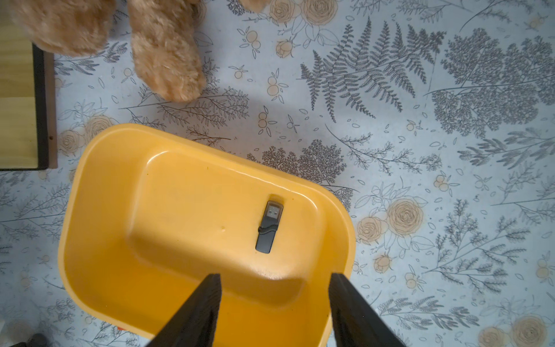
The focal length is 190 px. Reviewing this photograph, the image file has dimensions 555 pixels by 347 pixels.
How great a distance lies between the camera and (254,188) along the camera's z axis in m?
0.223

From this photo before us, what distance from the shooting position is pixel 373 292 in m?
0.223

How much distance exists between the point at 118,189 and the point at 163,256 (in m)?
0.087

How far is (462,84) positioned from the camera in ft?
0.688

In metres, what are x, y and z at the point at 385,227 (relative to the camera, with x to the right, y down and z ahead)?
(0.125, 0.057, 0.219)

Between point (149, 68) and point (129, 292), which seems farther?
point (129, 292)

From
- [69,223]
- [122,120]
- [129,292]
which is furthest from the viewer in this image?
[122,120]

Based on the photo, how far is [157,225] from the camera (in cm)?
23.1

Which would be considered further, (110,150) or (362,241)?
(362,241)

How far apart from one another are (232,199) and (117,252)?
0.140 meters

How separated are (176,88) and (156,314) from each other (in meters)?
0.203

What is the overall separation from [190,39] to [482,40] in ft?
1.007

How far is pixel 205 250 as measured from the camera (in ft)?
0.750

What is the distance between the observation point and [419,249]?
218mm

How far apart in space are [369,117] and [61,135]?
368mm

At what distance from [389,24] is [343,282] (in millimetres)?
252

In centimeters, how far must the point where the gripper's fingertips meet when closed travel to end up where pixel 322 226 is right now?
13.4

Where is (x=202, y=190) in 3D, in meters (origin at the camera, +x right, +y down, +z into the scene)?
(-0.084, 0.019, 0.226)

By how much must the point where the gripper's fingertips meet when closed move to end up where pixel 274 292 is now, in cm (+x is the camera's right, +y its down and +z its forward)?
(-0.1, 7.8, 13.0)

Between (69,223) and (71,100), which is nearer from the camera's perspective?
(69,223)

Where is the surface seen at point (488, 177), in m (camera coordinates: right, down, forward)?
(0.234, 0.005, 0.211)

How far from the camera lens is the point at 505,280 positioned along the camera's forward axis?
21.4 cm

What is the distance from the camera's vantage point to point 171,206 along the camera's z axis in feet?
0.753

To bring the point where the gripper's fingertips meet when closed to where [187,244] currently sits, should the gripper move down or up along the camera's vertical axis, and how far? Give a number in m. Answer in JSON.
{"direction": "down", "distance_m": 0.028}

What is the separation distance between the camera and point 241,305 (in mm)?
221

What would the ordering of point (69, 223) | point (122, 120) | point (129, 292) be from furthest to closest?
point (122, 120)
point (129, 292)
point (69, 223)

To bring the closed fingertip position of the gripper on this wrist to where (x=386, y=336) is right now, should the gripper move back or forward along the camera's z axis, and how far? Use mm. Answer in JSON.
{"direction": "back", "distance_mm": 36}
